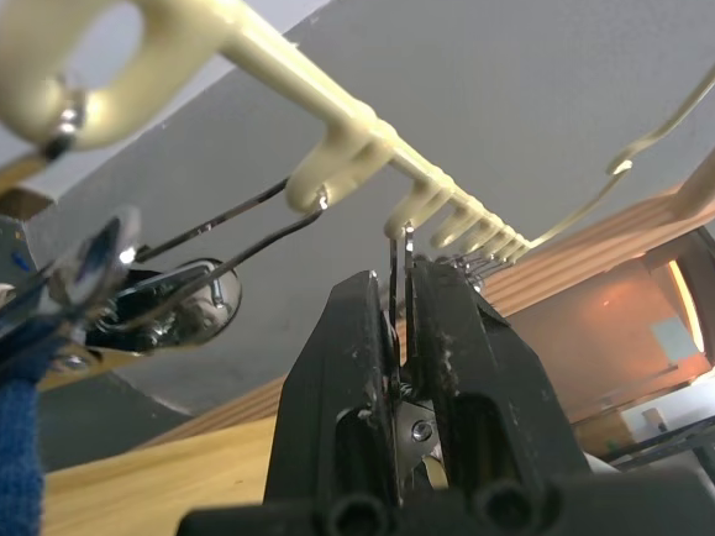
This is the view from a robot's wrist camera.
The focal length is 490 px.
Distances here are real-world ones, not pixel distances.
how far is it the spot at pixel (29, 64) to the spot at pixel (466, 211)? about 0.122 metres
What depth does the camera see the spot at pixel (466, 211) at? about 0.157 metres
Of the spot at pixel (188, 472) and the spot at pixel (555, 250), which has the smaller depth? the spot at pixel (188, 472)
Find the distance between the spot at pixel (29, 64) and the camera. about 0.065 metres
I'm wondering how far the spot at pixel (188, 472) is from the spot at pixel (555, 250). about 0.373 metres
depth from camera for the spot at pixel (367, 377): about 0.068 metres
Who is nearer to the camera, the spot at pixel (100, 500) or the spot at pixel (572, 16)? the spot at pixel (100, 500)
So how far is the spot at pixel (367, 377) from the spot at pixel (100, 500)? about 0.319 metres
